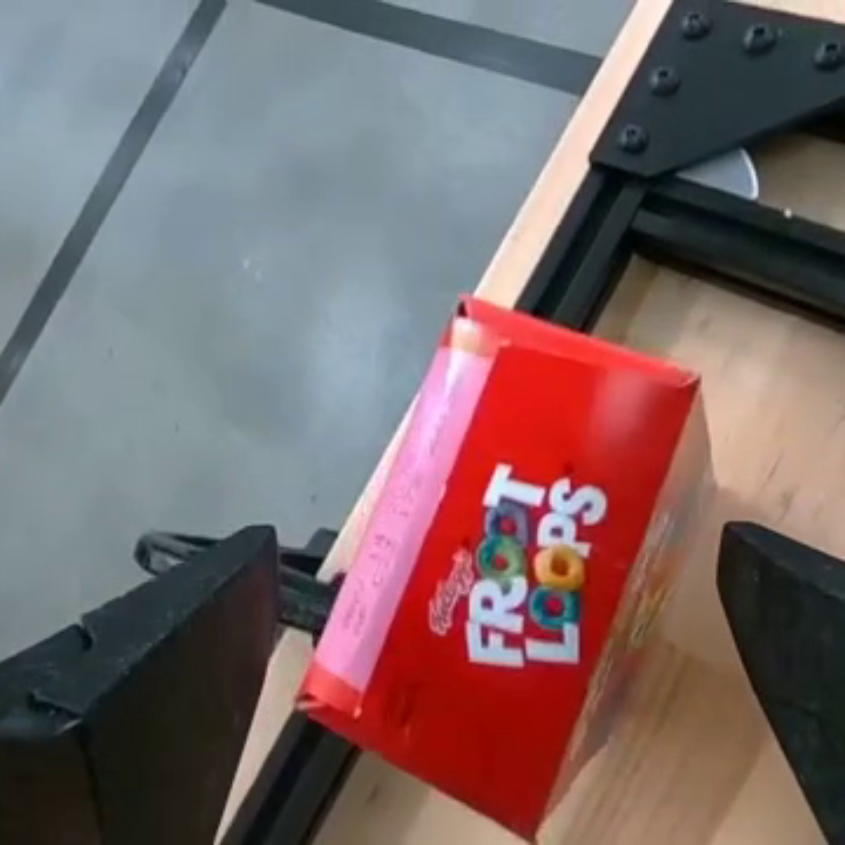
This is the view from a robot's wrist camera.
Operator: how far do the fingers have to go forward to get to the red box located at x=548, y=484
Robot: 1.0 cm
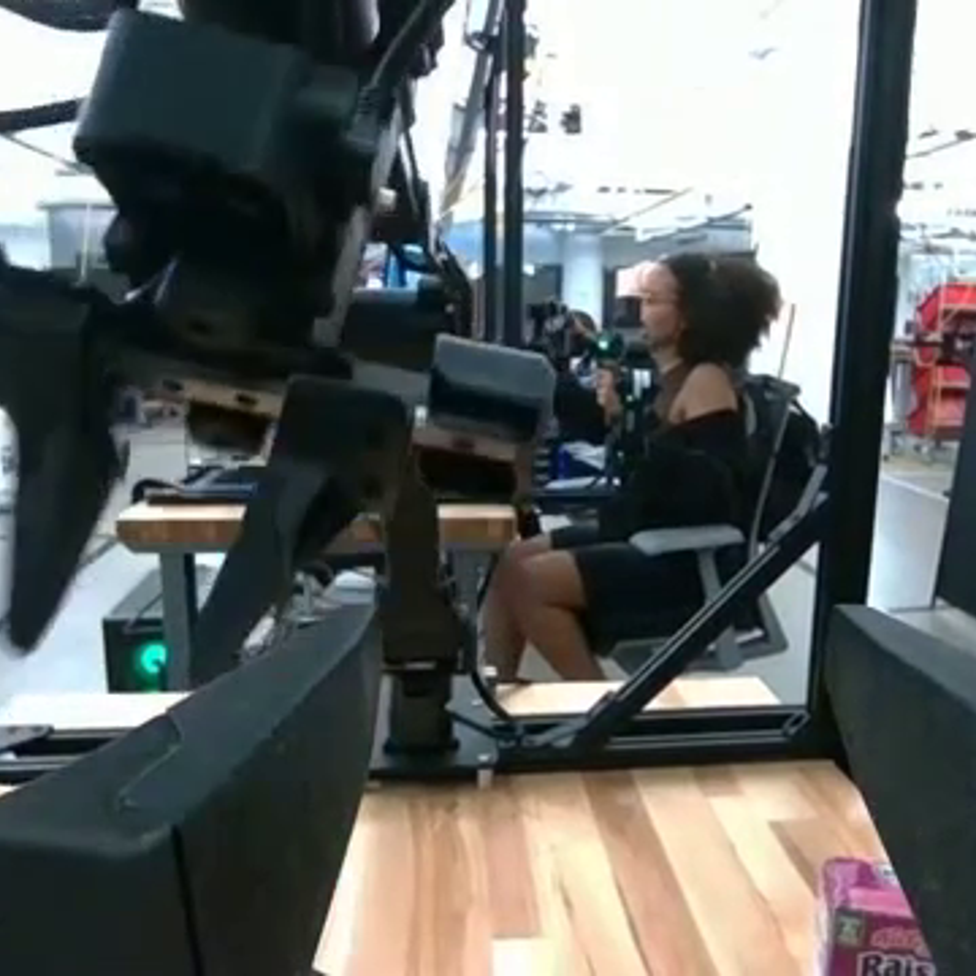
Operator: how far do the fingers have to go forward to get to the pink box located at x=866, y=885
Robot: 22.6 cm
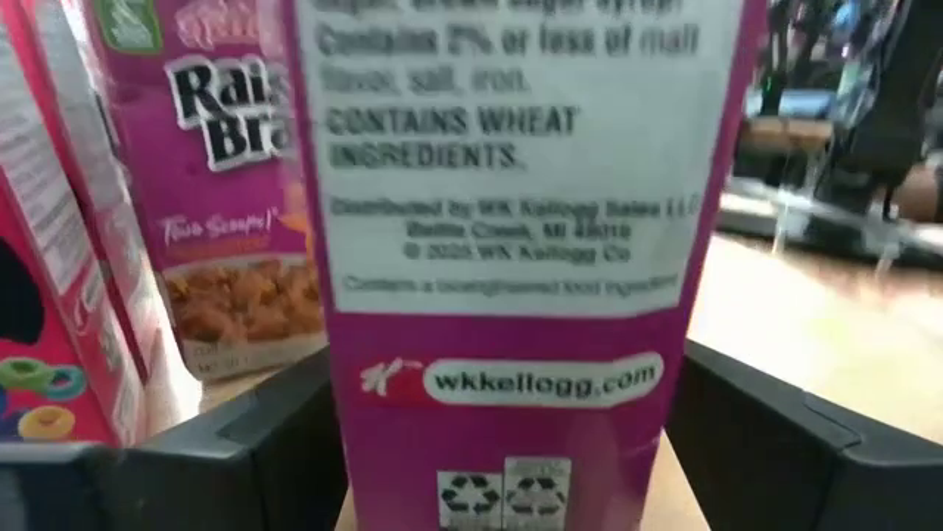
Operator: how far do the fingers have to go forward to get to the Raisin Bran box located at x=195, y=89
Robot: 4.1 cm
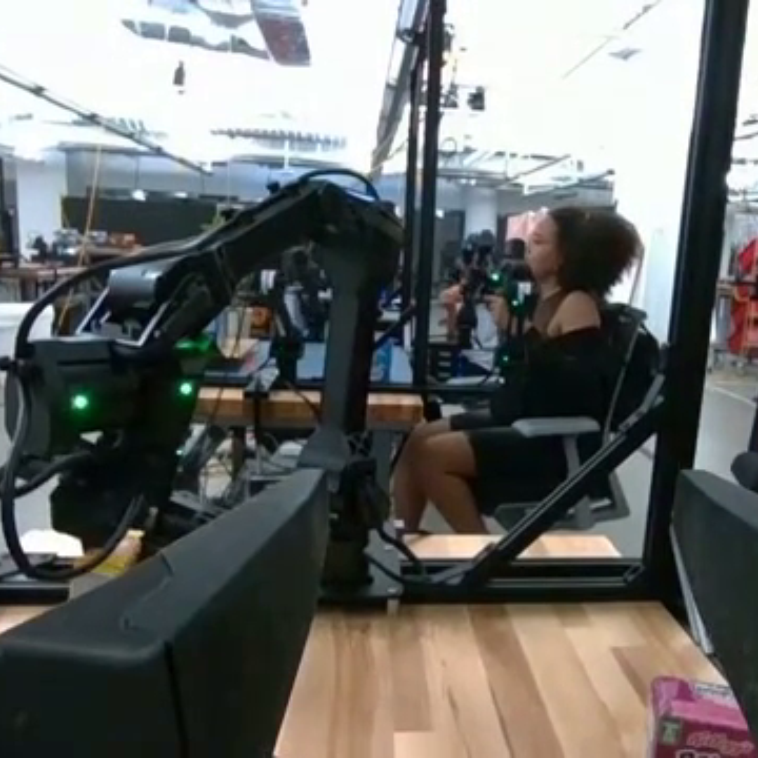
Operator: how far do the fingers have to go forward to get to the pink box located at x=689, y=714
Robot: 21.4 cm
